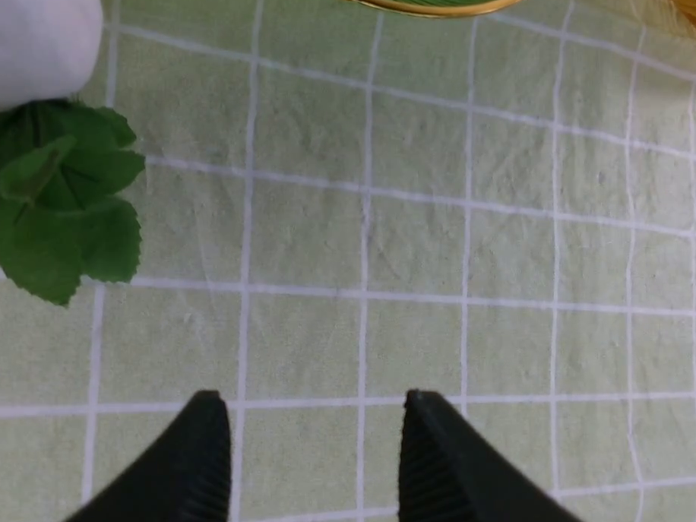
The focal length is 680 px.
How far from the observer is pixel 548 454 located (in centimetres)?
29.6

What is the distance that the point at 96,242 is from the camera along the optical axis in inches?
8.15

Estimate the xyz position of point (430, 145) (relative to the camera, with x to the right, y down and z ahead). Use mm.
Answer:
(33, -46, 277)

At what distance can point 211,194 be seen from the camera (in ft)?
0.754

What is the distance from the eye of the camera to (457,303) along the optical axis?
10.96 inches

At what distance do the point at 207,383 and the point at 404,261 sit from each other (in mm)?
90

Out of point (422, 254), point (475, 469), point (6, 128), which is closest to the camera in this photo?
point (475, 469)

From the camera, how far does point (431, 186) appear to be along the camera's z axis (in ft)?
0.906

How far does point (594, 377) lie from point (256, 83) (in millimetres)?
196

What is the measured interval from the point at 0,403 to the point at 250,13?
152 mm

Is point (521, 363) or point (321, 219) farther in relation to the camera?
point (521, 363)

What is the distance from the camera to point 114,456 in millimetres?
207

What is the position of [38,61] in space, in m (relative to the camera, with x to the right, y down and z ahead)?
(-0.078, -0.050, 0.170)

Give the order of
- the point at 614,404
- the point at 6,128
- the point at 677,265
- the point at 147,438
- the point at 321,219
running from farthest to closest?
the point at 677,265
the point at 614,404
the point at 321,219
the point at 147,438
the point at 6,128

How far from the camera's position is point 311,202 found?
24.9 cm

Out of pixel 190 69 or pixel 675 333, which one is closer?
pixel 190 69

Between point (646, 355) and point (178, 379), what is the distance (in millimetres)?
224

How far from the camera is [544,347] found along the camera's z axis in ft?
0.984

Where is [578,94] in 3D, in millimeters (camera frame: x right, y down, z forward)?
(103, -75, 318)

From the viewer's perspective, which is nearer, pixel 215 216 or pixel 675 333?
pixel 215 216

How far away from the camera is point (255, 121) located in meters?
0.240

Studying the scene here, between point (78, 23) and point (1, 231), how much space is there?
5.9 cm
